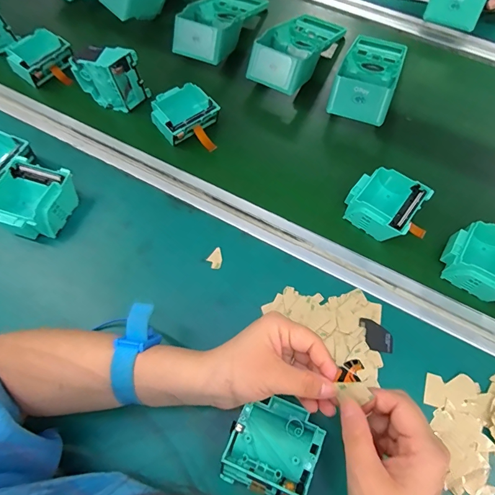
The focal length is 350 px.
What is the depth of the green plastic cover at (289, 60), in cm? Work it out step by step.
Edge pixels: (319, 18), (261, 85)
Actual size ≈ 13.1 cm
Size in the image = √((319 - 261)² + (85 - 18)²) = 89 px
Depth = focal length × actual size / size in the image = 350 × 13.1 / 89 = 51.5 cm
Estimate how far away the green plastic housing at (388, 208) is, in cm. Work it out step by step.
Edge pixels: (404, 175), (365, 233)
Actual size ≈ 8.3 cm
Size in the image = √((404 - 365)² + (233 - 175)²) = 70 px
Depth = focal length × actual size / size in the image = 350 × 8.3 / 70 = 41.5 cm
